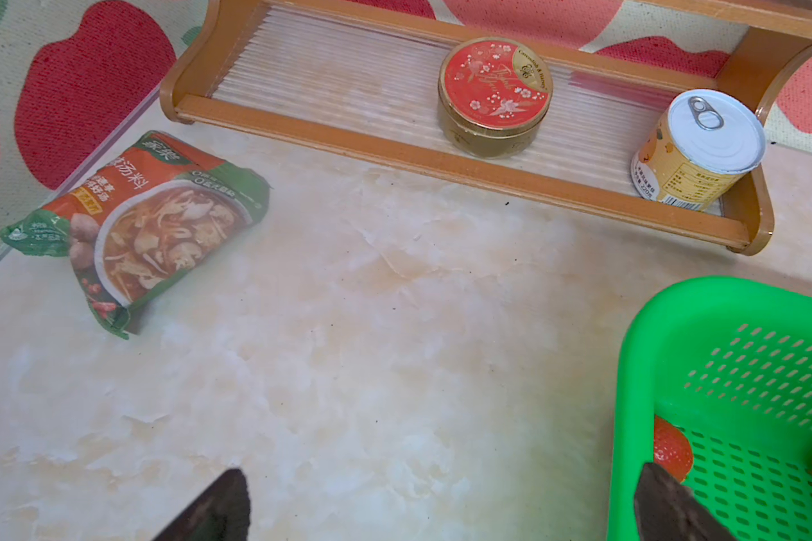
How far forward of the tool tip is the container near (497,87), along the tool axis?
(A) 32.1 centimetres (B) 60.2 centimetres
(A)

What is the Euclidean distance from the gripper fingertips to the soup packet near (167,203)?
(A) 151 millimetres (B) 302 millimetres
(B)

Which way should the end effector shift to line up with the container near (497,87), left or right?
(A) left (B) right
(B)

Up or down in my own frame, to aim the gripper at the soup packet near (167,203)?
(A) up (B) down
(B)

